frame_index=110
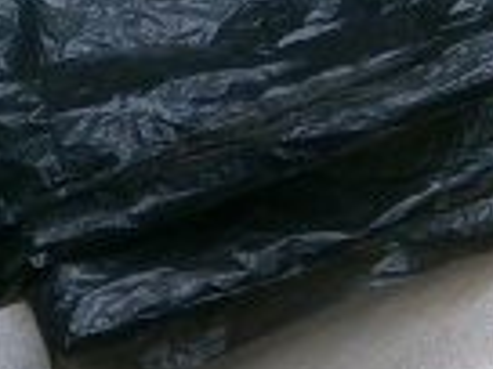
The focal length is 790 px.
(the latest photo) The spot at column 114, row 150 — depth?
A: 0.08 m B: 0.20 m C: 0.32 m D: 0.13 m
A
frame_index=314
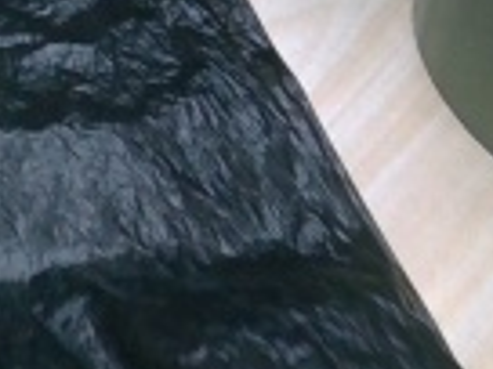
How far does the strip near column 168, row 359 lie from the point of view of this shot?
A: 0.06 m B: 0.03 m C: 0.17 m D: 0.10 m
C
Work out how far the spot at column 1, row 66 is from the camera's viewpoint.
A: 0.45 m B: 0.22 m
B
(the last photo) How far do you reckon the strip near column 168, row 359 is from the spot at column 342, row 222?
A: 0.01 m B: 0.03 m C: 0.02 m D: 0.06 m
D
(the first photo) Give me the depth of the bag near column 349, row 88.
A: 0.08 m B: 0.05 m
A
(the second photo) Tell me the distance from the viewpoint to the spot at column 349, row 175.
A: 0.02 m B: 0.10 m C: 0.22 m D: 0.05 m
C
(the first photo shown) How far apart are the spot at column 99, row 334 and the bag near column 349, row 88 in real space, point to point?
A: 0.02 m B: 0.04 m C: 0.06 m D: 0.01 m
B
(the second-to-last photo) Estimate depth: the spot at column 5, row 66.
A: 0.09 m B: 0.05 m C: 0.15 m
A
